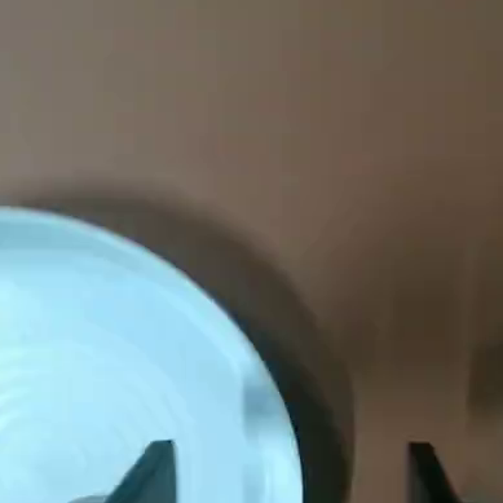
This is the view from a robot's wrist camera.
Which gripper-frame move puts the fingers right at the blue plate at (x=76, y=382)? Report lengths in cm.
left by 7.6 cm, up by 1.8 cm, forward by 1.7 cm
